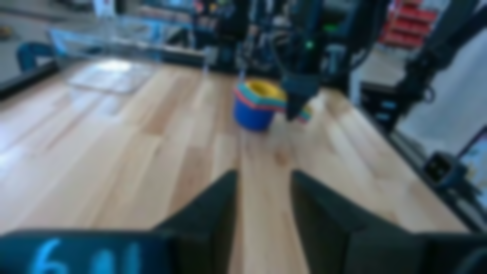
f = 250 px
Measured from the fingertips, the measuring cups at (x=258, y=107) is 329 millimetres away.
